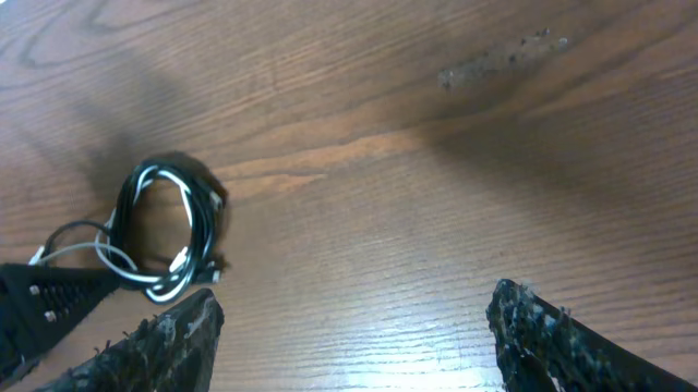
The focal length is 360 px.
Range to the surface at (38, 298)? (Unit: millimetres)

239 mm.

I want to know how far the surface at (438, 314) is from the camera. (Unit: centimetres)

23.2 cm.

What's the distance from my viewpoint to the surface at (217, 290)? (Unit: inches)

11.5 in.

